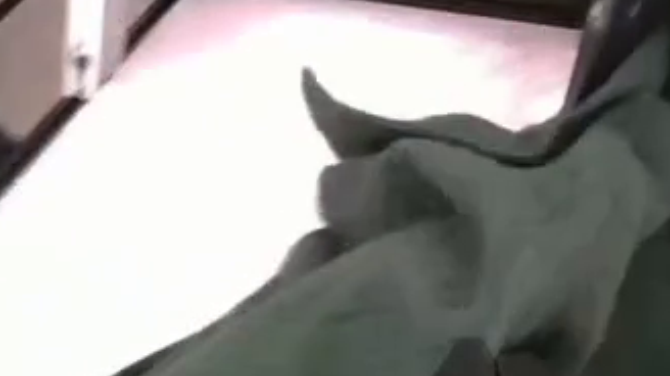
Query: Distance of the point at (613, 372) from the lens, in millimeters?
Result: 203 millimeters
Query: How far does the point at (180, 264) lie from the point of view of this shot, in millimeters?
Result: 275 millimeters
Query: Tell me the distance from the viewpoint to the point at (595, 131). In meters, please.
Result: 0.206 meters
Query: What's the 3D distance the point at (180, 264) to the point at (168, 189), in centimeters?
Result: 4.5 centimeters
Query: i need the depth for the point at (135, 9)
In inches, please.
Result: 15.7 inches
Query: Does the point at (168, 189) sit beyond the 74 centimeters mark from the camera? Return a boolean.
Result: false
